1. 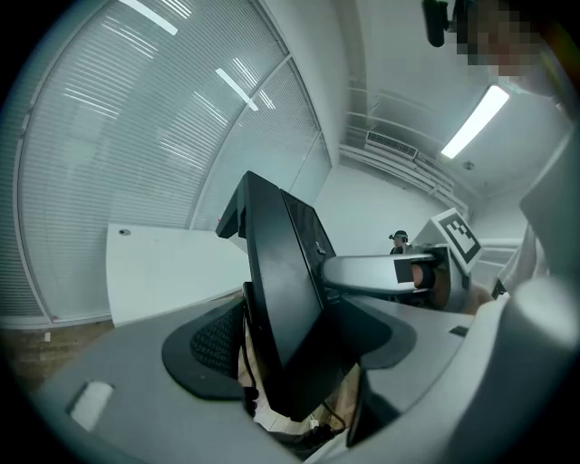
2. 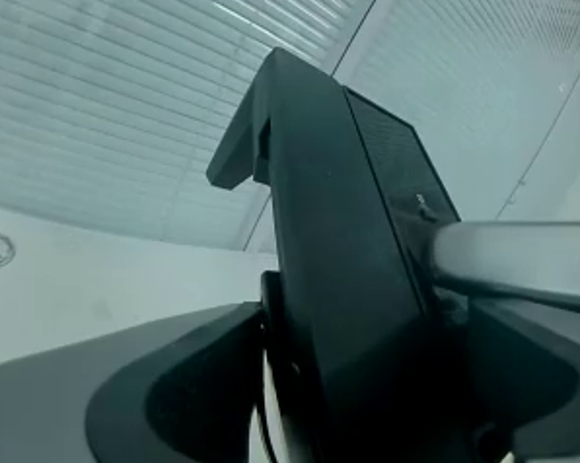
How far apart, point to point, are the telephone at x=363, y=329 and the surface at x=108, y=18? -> 0.49 m
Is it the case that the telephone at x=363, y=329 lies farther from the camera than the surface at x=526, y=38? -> no
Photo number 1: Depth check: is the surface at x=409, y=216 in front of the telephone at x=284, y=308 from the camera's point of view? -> no
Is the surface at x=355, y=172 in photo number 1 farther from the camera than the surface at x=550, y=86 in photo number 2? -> yes
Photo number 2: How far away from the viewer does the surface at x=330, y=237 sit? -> 0.11 m
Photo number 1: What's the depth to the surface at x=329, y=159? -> 2.47 m
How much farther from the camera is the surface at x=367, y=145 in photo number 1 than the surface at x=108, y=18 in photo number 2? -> 1.76 m
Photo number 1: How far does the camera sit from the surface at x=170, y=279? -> 0.43 m
